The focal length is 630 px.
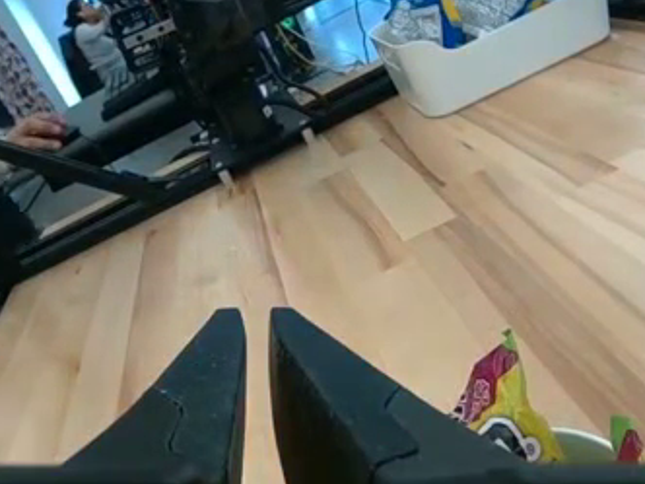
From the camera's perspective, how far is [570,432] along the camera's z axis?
0.887 feet

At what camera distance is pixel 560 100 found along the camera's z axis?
0.56m

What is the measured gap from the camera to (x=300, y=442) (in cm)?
8.9

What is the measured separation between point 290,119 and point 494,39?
0.813 feet

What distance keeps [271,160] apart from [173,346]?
0.32 m

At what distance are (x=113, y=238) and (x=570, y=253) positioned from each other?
0.53 metres

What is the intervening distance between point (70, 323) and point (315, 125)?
0.36 meters

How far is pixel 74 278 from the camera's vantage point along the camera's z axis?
2.216ft

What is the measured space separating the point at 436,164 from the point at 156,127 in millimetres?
630

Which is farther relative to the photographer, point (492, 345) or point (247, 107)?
point (247, 107)

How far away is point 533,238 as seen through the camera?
41.3 centimetres

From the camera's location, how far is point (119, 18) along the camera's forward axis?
54.4 centimetres

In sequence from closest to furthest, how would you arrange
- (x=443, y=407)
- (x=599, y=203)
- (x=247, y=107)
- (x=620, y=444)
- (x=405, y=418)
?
(x=405, y=418) → (x=620, y=444) → (x=443, y=407) → (x=599, y=203) → (x=247, y=107)

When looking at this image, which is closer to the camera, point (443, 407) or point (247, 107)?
point (443, 407)

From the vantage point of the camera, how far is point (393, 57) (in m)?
0.65

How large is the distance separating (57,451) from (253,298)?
0.587 feet

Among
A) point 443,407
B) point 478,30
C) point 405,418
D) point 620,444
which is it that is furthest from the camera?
point 478,30

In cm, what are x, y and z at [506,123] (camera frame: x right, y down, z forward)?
(15.1, -10.1, 56.4)

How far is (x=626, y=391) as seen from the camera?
0.968ft

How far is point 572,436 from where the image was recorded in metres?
0.27

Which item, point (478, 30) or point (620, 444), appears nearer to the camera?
point (620, 444)

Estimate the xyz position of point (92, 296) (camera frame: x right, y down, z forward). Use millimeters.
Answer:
(-235, 56, 612)

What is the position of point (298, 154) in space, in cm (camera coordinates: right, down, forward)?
(-3.0, -9.9, 71.5)
